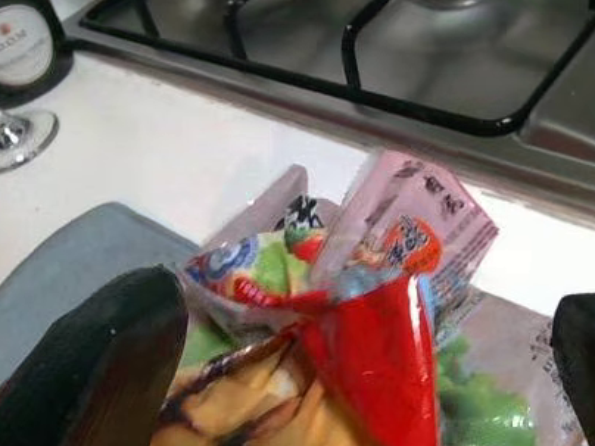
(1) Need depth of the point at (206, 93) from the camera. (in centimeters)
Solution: approximately 39.3 cm
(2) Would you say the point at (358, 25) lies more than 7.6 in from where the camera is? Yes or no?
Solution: yes
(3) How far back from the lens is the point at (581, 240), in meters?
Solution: approximately 0.248 m
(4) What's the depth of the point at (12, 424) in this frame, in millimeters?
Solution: approximately 61 mm
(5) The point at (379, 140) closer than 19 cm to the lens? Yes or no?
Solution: no
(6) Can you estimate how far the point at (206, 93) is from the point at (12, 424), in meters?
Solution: approximately 0.349 m
